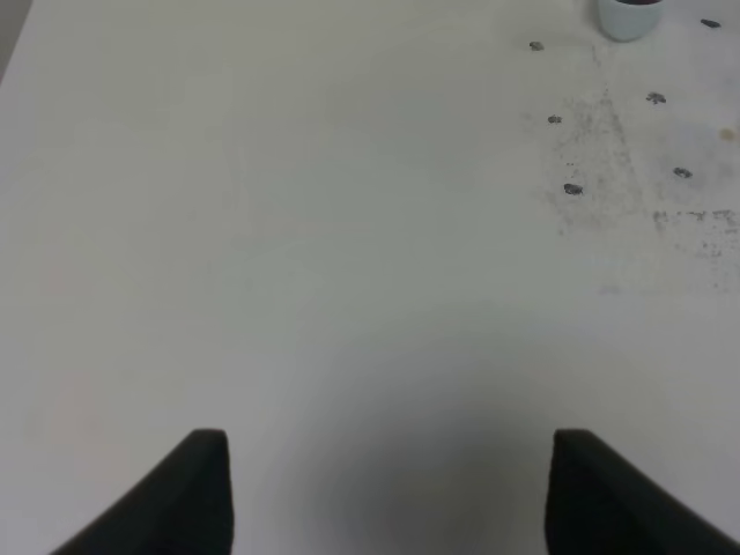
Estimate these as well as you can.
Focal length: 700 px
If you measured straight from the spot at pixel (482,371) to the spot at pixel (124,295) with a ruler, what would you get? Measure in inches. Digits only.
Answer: 8.5
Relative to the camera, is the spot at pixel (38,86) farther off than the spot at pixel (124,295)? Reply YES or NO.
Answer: YES
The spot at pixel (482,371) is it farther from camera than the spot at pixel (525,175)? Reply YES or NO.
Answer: NO
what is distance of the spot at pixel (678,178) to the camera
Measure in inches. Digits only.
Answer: 18.0
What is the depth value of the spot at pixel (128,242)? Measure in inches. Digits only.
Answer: 17.5
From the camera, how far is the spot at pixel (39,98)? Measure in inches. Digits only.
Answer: 20.5
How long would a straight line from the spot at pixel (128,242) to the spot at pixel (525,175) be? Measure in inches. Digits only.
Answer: 10.2
